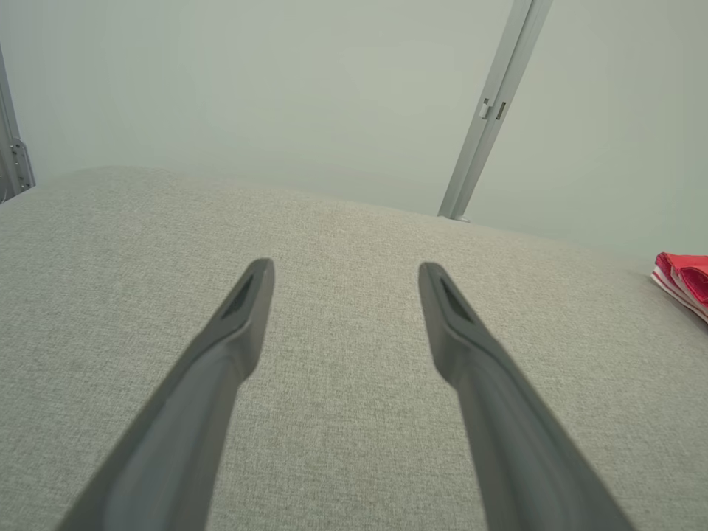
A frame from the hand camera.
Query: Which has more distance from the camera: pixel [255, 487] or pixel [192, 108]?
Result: pixel [192, 108]
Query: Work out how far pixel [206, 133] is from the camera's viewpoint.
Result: approximately 70.5 centimetres
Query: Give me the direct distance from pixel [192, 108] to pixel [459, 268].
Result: approximately 61.0 centimetres
